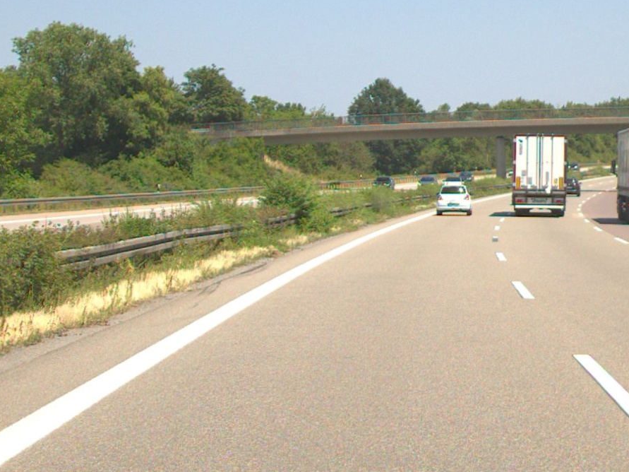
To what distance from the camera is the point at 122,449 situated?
14.3 meters

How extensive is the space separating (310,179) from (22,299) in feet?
163

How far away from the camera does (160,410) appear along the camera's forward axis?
16.8m

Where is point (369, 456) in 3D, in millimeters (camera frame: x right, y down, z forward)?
(315, 1253, 13913)

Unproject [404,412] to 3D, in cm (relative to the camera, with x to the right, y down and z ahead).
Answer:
(62, 121, 1675)

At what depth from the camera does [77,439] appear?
14.7 m

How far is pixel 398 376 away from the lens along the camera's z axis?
19.9 meters

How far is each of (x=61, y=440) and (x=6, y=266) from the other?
1238 centimetres

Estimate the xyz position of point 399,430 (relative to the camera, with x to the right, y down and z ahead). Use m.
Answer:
(0.53, 1.22, 15.26)

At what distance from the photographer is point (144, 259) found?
126 feet

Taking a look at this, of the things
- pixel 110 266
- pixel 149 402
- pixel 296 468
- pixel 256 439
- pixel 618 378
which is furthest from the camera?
pixel 110 266

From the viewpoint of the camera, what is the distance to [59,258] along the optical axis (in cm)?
2964

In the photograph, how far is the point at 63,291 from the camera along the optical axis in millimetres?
30356

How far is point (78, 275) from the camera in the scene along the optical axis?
30959 millimetres

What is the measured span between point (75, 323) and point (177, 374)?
20.5 ft

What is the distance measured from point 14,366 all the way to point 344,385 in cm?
353

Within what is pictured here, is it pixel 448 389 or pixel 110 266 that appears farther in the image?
pixel 110 266

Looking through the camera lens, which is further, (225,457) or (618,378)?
(618,378)

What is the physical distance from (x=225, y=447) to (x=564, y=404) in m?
3.74

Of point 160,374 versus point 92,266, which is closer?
point 160,374

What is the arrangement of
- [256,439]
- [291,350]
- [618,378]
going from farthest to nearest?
[291,350] → [618,378] → [256,439]

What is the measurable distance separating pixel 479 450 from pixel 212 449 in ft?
5.16

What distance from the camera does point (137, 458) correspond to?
545 inches
